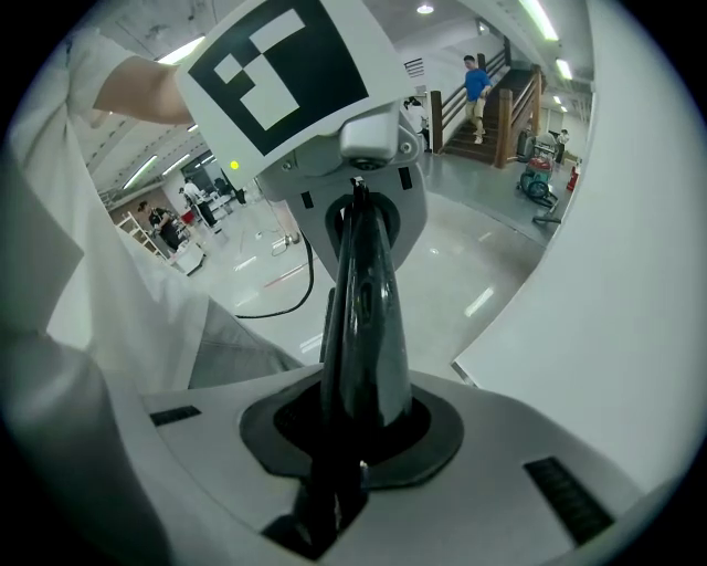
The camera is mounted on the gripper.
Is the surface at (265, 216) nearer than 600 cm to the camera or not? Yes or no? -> yes
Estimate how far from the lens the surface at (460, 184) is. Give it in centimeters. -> 168.5 cm
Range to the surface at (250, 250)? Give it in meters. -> 2.216 m
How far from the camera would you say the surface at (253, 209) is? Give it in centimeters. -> 374.3 cm
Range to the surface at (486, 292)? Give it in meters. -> 1.056 m
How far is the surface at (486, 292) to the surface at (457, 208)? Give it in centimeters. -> 87.1 cm
